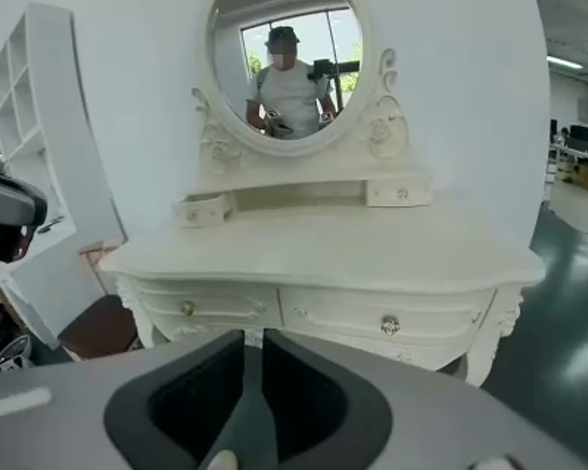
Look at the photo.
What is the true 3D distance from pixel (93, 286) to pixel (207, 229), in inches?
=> 32.3 inches
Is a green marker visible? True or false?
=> false
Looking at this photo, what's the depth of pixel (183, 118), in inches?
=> 27.8 inches
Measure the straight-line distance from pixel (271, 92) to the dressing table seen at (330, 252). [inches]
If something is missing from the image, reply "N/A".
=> 22.0 inches
